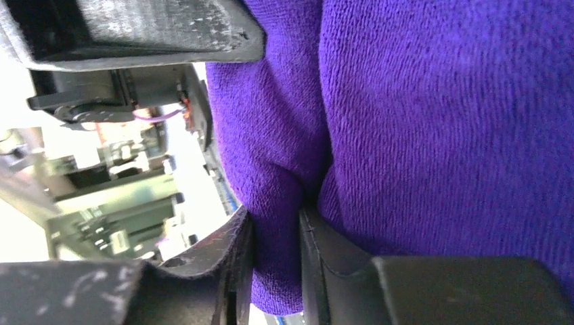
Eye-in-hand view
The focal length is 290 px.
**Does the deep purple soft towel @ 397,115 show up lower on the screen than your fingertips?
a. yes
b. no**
b

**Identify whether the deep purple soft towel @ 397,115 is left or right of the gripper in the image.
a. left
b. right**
b

